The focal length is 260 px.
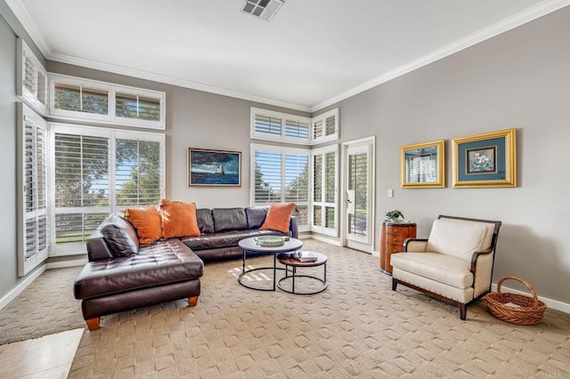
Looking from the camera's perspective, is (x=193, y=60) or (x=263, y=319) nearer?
(x=263, y=319)

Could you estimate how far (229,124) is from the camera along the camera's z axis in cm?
555

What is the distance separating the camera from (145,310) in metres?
2.71

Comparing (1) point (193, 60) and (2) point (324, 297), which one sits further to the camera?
(1) point (193, 60)

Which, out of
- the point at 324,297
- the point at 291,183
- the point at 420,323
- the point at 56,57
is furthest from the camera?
the point at 291,183

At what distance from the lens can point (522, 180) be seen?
3.02 meters

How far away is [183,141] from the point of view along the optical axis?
5.05 m

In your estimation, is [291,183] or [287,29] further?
[291,183]

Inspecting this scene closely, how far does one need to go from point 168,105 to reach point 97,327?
3.84 metres

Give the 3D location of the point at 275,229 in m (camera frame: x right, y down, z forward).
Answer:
(-0.18, 0.77, 5.05)

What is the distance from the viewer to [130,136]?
455 cm

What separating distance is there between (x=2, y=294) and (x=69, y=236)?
1513 mm

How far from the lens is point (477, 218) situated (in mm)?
3400

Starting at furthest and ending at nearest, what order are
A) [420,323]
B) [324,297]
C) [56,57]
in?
[56,57], [324,297], [420,323]

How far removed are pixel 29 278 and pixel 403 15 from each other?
18.5 ft

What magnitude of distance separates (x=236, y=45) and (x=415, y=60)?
274 centimetres

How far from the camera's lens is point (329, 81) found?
5.00 metres

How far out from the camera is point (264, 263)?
14.5ft

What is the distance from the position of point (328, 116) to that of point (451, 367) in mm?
5139

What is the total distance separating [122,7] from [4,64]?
53.7 inches

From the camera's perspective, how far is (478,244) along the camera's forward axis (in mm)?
2951

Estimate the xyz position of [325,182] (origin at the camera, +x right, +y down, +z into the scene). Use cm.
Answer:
(94, -16, 616)

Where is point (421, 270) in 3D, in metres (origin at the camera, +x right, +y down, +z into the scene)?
(1.51, 0.89, 2.92)
